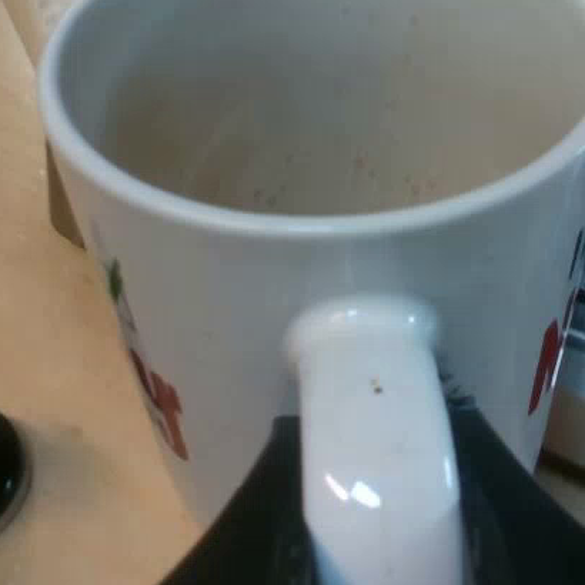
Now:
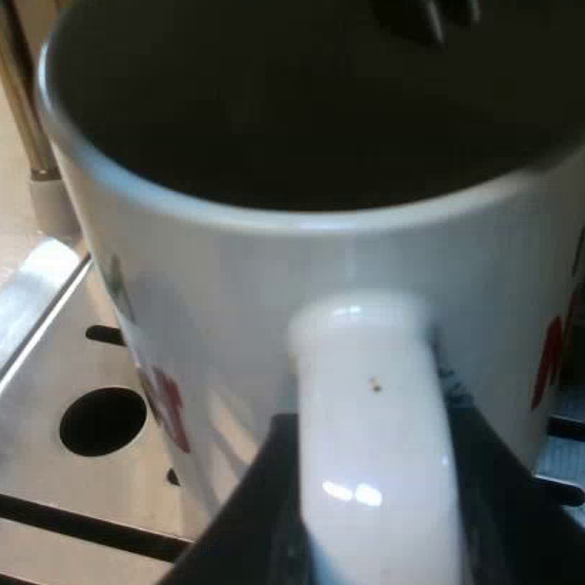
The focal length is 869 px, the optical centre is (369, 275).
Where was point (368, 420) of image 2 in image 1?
moved
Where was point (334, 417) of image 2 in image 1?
moved
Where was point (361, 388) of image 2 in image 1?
moved
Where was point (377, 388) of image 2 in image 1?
moved
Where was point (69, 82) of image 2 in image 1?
moved
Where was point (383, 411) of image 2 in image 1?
moved
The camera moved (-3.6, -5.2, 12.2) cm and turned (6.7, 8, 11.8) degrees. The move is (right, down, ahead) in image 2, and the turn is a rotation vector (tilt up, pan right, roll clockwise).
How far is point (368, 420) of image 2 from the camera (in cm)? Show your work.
Same point in image 1: it moved, so can't triangulate
Depth by eye ≈ 9.0 cm
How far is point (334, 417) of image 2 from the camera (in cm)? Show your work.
Same point in image 1: it moved, so can't triangulate
Depth by eye ≈ 9.1 cm
